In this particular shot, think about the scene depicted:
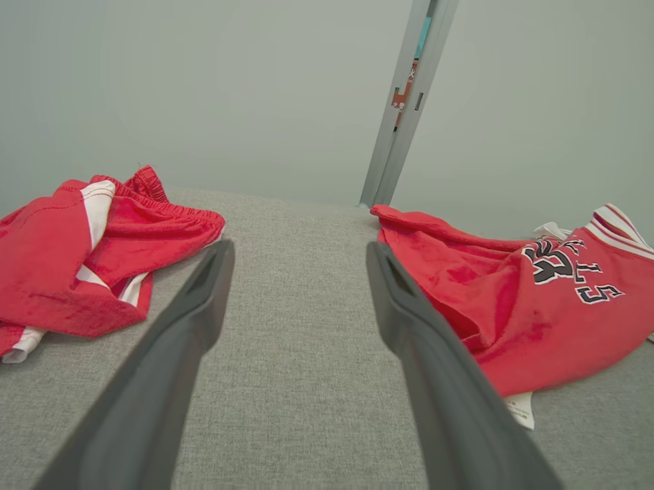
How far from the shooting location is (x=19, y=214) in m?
0.22

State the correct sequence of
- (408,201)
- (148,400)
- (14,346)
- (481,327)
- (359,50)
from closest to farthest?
1. (148,400)
2. (14,346)
3. (481,327)
4. (359,50)
5. (408,201)

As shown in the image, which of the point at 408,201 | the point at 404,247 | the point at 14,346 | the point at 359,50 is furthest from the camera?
the point at 408,201

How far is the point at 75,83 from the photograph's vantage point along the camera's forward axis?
57.0 centimetres

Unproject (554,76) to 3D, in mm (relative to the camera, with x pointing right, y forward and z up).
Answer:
(447, 678, 334)

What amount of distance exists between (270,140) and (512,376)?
59.2cm

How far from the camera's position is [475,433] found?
0.06 meters

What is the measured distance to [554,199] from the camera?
0.83 metres

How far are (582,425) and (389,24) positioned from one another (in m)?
0.63

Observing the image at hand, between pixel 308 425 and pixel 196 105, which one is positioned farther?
pixel 196 105

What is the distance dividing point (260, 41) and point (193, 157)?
26.6cm

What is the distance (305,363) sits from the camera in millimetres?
227

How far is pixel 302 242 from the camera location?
34.8 cm

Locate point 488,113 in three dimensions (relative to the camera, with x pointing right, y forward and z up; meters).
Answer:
(0.330, 0.706, 0.271)

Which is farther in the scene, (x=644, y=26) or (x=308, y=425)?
(x=644, y=26)

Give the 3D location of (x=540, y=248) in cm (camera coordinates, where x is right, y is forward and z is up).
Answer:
(21.5, 35.7, -0.3)

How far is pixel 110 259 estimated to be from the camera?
235 mm

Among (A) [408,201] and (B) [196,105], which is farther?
(A) [408,201]

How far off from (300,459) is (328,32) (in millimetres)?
647

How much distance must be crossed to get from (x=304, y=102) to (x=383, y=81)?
15.7cm

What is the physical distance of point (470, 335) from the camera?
0.810 ft

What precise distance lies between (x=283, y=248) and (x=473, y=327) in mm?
178

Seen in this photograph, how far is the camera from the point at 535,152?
2.501ft
